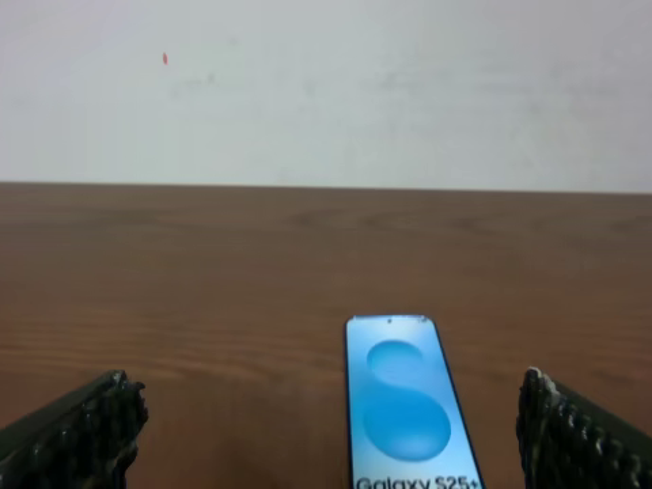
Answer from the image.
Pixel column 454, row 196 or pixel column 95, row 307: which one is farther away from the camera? pixel column 454, row 196
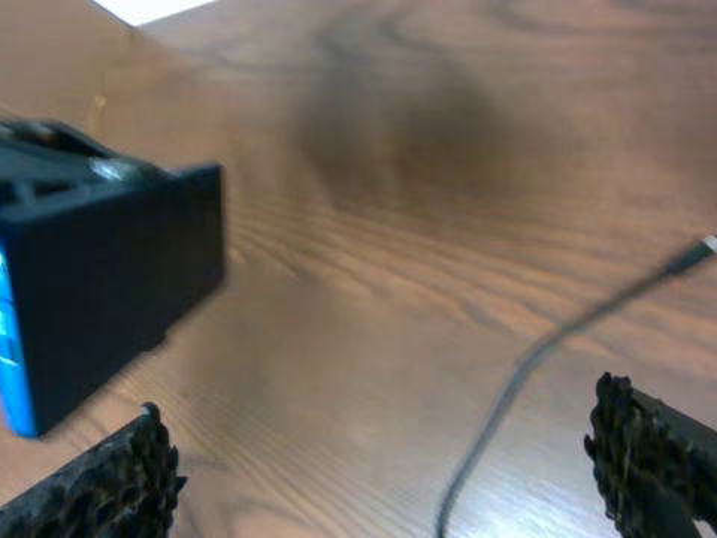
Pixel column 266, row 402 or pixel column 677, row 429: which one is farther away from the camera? pixel column 266, row 402
